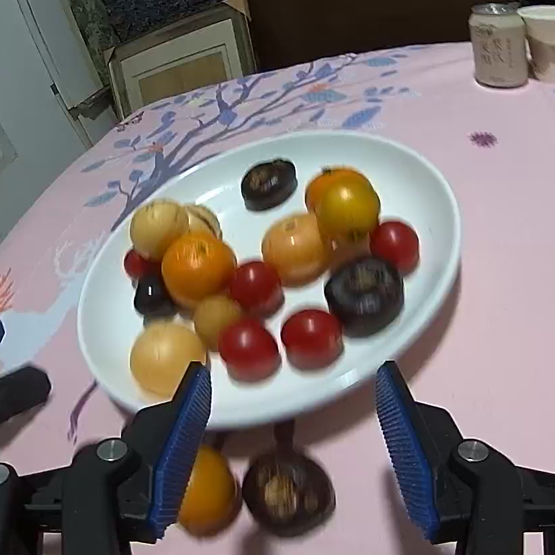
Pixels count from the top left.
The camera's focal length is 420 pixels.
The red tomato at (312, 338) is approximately 2.9 centimeters in width.
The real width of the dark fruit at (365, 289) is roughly 3.9 centimeters.
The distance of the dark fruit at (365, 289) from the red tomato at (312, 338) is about 3.7 centimeters.
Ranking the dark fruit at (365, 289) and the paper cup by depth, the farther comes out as the paper cup.
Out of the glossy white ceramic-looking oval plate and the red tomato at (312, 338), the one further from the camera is the glossy white ceramic-looking oval plate.
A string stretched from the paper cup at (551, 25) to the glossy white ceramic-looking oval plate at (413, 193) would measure 29.5 centimeters.
